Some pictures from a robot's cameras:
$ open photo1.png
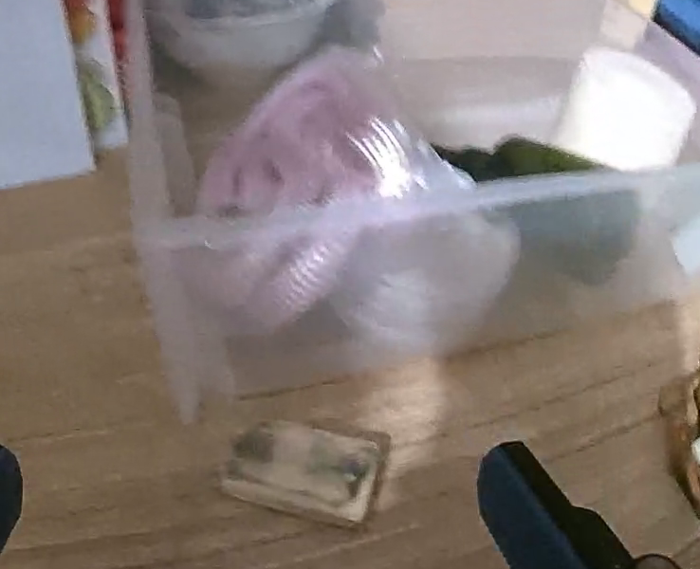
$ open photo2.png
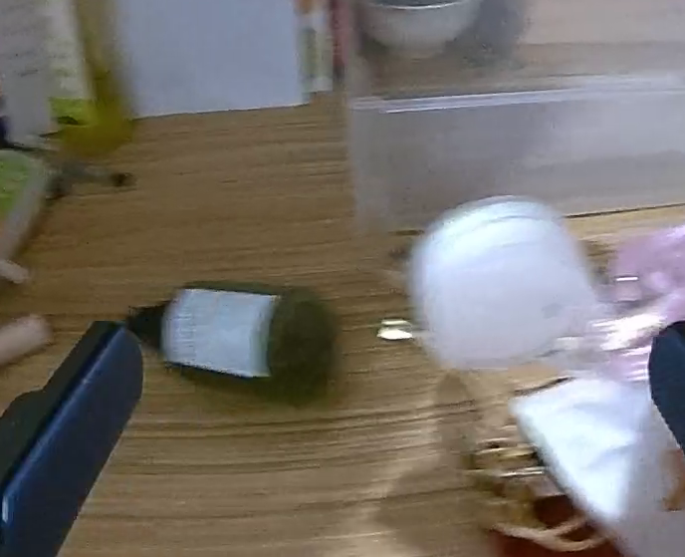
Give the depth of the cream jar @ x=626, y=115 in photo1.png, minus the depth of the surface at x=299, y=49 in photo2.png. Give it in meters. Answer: -0.160 metres.
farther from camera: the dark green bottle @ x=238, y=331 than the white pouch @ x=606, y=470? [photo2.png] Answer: Yes.
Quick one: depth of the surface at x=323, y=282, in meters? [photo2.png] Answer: About 0.276 metres.
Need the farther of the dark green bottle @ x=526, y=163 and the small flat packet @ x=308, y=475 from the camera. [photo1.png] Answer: The dark green bottle.
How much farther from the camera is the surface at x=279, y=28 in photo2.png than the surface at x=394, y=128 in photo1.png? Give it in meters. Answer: 0.189 metres.
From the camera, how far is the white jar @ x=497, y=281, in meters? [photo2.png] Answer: About 0.199 metres.
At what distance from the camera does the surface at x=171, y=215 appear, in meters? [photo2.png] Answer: About 0.314 metres.
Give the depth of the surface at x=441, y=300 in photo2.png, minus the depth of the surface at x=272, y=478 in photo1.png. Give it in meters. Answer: 0.055 metres.
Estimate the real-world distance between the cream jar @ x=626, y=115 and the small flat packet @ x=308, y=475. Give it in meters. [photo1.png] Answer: About 0.168 metres.
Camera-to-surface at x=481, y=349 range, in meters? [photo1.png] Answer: About 0.198 metres.
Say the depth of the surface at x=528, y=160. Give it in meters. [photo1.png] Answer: About 0.202 metres.
